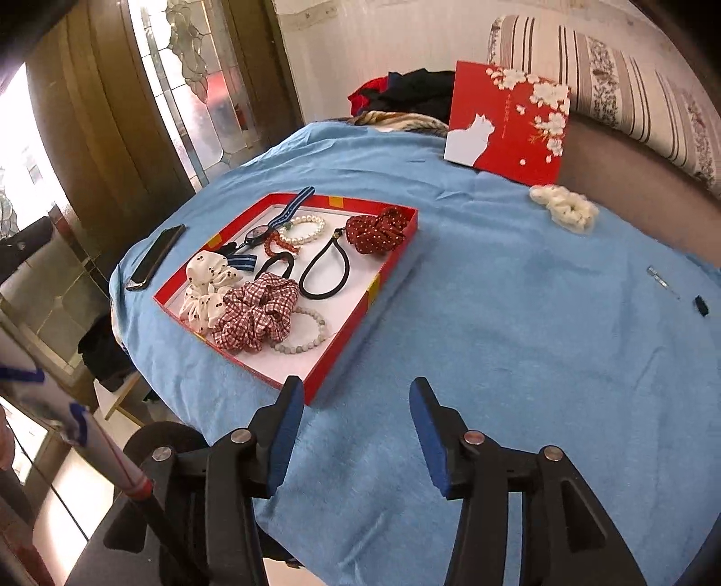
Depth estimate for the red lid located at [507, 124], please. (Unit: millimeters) 372 millimeters
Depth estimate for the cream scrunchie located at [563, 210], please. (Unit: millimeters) 317 millimeters
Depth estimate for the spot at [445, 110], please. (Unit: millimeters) 556 millimeters
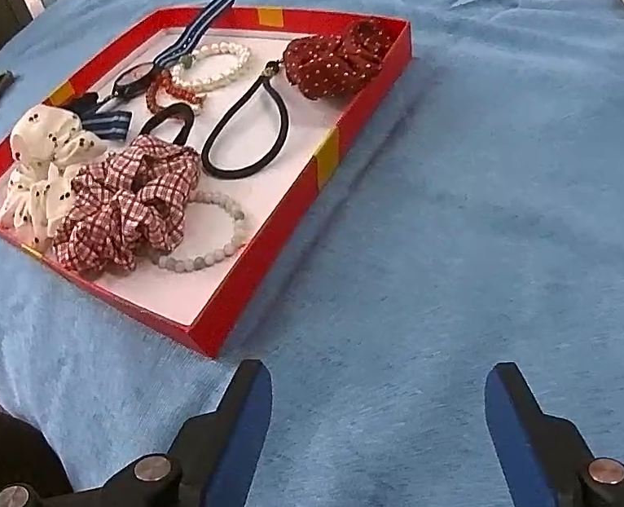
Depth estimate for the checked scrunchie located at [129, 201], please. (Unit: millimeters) 242 millimeters
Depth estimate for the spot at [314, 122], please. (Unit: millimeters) 311 millimeters
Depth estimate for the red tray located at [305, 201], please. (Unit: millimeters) 265 millimeters
